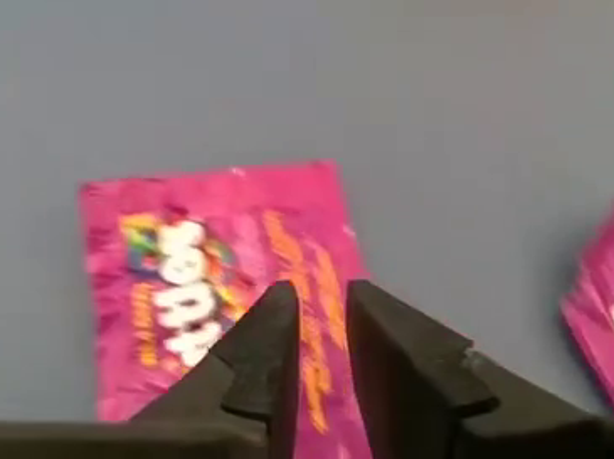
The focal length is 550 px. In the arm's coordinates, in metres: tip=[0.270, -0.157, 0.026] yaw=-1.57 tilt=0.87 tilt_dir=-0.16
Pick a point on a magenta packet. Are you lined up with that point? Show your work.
Magenta packet: pixel (221, 305)
Going straight down, the gripper lands at: (282, 355)
Gap right in the picture ~ -0.017 m
Gap up in the picture ~ 0.011 m
Picture right, in the arm's axes = (cos(yaw), sin(yaw)) = (cos(-1.57), sin(-1.57)) = (0.001, -1.000)
Picture up, in the arm's axes = (-sin(yaw), cos(yaw)) = (1.000, 0.001)
Move = gap right * picture right + gap up * picture up = -0.017 * (0.001, -1.000) + 0.011 * (1.000, 0.001) = (0.011, 0.017) m
Goal = tip + move = (0.270, -0.157) + (0.011, 0.017) = (0.281, -0.140) m
Distance to move = sqrt(0.011**2 + 0.017**2) = 0.02025 m
Lined up (within 0.02 m)? 0.02025 >= 0.02, so no
